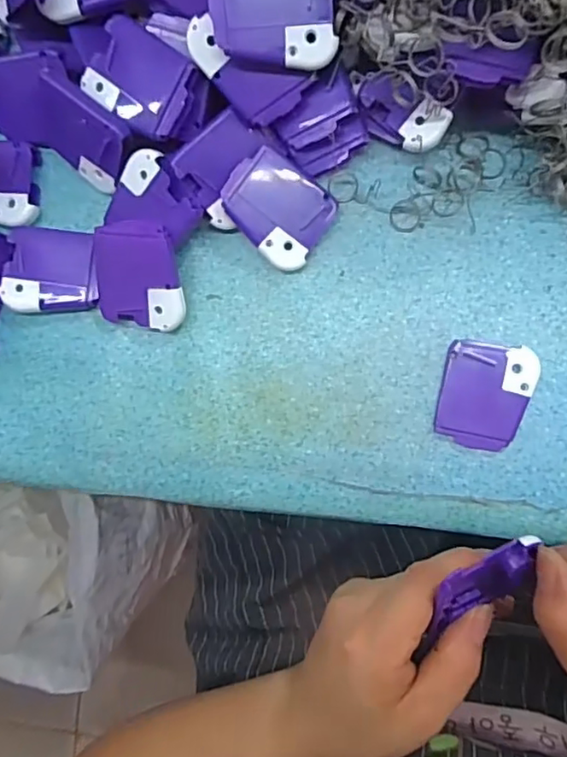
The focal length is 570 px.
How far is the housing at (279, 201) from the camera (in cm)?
33.9
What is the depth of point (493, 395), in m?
0.33
